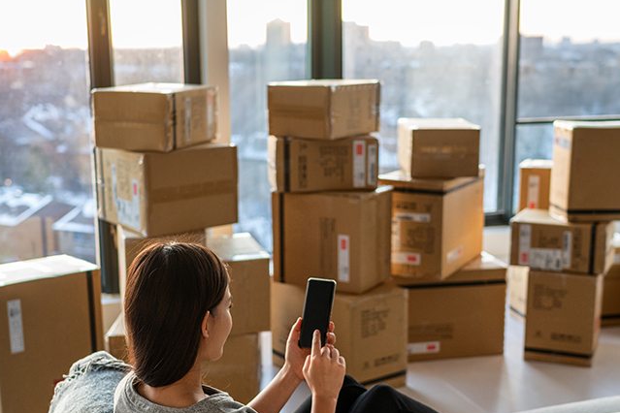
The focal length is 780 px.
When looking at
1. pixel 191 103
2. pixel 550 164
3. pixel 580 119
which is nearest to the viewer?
pixel 191 103

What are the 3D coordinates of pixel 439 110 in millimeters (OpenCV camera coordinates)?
(785, -586, 4745)

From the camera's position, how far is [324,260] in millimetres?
3218

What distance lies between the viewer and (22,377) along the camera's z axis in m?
2.79

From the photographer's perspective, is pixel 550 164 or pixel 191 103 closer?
pixel 191 103

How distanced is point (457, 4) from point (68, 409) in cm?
378

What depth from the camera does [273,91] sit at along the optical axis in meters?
3.17

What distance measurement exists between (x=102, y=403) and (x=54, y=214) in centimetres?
224

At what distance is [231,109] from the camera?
3.86m

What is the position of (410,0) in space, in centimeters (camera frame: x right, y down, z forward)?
(58, -119, 455)

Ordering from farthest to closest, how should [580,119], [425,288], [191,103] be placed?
[580,119] → [425,288] → [191,103]

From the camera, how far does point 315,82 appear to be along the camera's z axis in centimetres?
322

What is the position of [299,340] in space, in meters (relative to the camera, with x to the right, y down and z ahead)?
(-0.02, 0.29, 1.65)

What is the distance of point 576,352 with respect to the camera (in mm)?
3456

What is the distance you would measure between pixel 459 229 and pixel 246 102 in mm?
1245

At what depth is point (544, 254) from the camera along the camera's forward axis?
11.5 ft

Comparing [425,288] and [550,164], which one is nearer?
[425,288]

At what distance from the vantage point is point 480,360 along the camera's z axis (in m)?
3.55

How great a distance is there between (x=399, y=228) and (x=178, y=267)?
2386mm

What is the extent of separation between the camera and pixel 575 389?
322 centimetres

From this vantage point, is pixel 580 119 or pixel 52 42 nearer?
pixel 52 42

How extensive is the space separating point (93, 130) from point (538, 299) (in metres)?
2.06

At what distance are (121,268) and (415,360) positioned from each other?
4.54 ft
